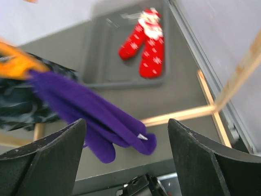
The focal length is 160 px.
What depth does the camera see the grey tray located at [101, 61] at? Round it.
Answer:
26 inches
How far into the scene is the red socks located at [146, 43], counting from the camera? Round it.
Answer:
24 inches
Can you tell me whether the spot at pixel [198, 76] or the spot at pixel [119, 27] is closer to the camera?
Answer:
the spot at pixel [198, 76]
